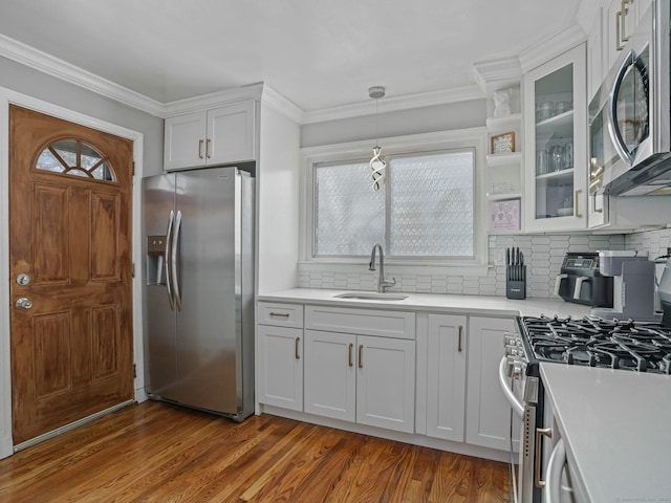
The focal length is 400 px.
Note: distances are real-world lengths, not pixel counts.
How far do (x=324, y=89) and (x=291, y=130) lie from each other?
519mm

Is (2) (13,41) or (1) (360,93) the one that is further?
(1) (360,93)

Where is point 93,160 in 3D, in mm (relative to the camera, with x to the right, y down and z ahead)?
(-1686, -633, 2797)

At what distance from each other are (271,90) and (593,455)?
2897 mm

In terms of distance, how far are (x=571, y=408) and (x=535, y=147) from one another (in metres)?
1.91

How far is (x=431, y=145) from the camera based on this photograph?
10.2ft

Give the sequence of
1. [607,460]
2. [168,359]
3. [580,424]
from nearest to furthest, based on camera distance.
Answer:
[607,460], [580,424], [168,359]

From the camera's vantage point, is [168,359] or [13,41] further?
[168,359]

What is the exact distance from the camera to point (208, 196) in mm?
2801

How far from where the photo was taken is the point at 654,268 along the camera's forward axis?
5.86 ft

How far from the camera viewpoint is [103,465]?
221cm

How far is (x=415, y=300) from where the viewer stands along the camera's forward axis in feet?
8.73

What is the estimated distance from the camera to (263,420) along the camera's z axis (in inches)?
111

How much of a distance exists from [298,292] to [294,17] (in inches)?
71.8

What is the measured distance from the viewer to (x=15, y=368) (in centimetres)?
235

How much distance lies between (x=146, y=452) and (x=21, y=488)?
58 cm

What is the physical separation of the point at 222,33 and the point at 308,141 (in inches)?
53.9

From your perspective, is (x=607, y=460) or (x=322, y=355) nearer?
(x=607, y=460)

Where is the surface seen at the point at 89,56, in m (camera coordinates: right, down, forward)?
(-1.50, -1.19, 2.45)

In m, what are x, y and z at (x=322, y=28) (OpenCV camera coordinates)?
(-0.07, -1.20, 2.16)

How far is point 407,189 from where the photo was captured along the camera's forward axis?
320 centimetres

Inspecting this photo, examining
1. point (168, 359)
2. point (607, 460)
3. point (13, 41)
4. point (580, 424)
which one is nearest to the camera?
point (607, 460)

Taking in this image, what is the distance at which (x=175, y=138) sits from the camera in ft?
10.6
